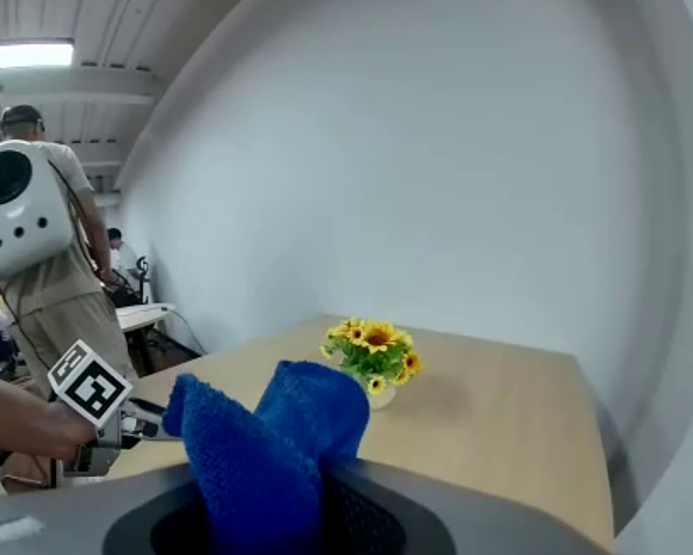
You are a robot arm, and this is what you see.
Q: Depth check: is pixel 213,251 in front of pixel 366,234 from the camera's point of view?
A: no
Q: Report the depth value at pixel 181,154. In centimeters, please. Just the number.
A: 185
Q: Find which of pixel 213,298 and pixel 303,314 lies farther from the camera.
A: pixel 213,298
